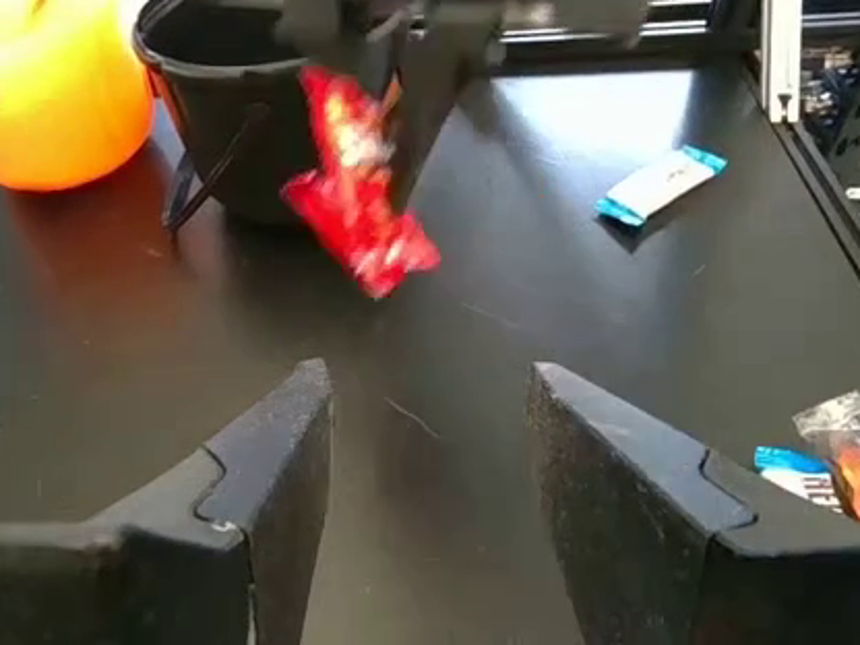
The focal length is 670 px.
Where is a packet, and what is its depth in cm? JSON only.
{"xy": [371, 234], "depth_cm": 25.0}
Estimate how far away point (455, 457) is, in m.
0.336
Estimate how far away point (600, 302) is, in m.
0.394
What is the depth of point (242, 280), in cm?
44.0
